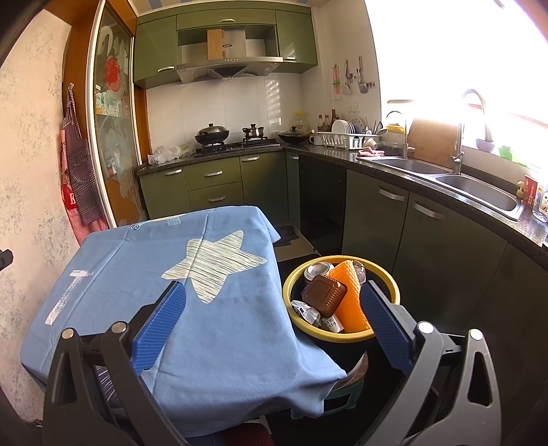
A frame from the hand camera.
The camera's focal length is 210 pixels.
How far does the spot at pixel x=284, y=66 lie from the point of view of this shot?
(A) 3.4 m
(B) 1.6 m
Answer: B
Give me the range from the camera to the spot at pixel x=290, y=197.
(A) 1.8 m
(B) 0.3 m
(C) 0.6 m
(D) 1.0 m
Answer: A
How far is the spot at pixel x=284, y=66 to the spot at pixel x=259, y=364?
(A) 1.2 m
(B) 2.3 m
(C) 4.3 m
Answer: B
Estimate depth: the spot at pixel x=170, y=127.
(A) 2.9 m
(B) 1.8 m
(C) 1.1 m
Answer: B
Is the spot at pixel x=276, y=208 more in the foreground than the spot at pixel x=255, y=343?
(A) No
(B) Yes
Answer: A
